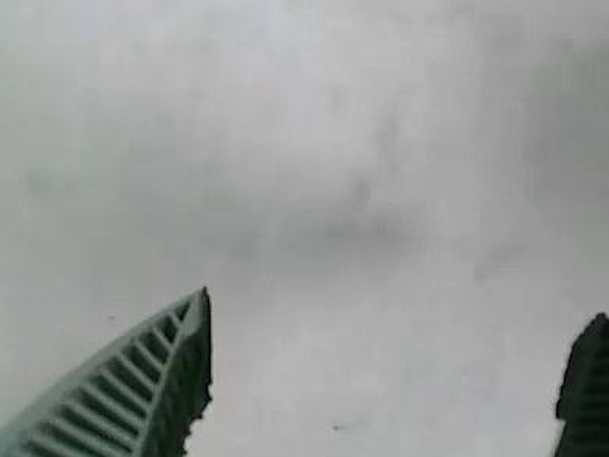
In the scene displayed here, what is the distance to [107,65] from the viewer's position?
0.541 ft

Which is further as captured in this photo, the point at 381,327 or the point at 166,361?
the point at 381,327

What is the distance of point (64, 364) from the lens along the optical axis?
16.3 cm

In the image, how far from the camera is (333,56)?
164 millimetres

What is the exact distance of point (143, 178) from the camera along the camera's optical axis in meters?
0.164

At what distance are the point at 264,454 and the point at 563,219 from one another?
86 millimetres

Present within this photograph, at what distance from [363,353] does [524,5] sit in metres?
0.088

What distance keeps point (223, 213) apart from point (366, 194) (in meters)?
0.033

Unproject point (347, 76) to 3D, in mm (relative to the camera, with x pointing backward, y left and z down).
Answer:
(-164, -10, -36)

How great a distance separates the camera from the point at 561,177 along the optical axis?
0.534ft

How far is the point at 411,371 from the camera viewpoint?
16.2 cm

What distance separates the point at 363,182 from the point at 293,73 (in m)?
0.031

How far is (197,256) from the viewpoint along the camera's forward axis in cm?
16.3

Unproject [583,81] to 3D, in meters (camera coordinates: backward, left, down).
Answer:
(-0.163, -0.063, -0.034)

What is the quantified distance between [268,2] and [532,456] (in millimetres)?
119

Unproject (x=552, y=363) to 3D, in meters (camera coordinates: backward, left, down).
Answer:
(-0.162, -0.054, 0.029)

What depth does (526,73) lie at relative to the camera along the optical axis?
16.4 centimetres

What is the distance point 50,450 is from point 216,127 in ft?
0.307

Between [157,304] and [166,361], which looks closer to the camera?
[166,361]

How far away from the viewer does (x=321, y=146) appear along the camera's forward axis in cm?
16.4

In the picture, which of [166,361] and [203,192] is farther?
[203,192]
